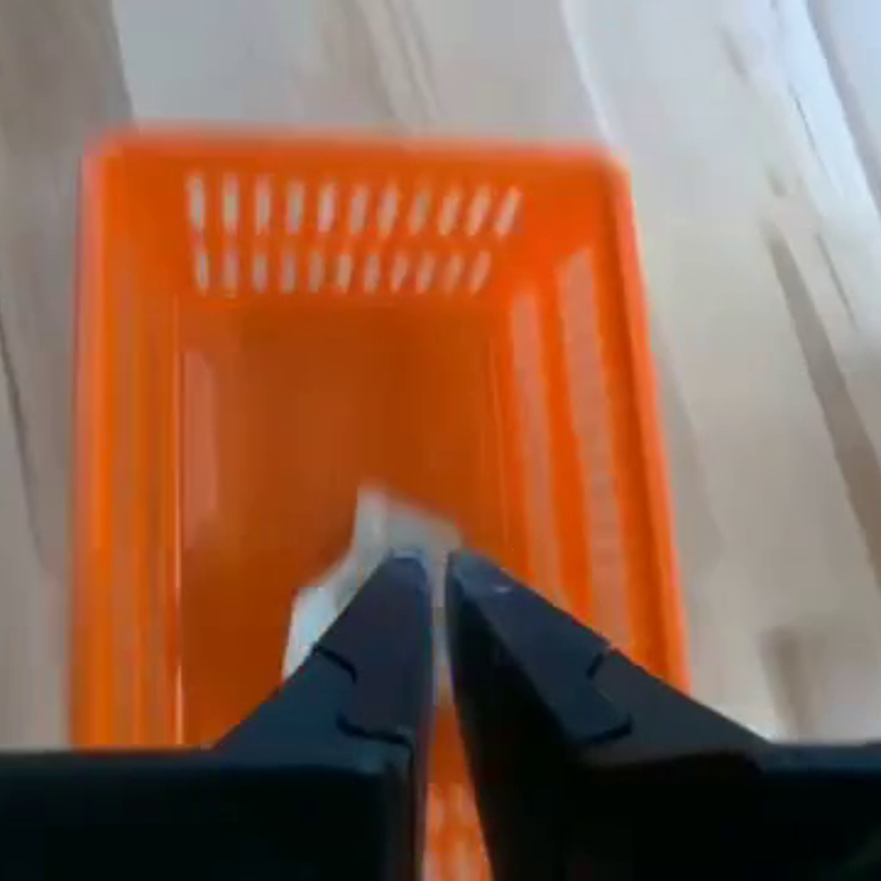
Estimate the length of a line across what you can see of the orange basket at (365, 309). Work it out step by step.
Actual span ≈ 11.5 cm
Edge pixels: (77, 439), (659, 439)
Span in the image = 659 − 77 = 582 px
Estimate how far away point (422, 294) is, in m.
0.211
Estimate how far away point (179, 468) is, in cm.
19.9
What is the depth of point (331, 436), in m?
0.207
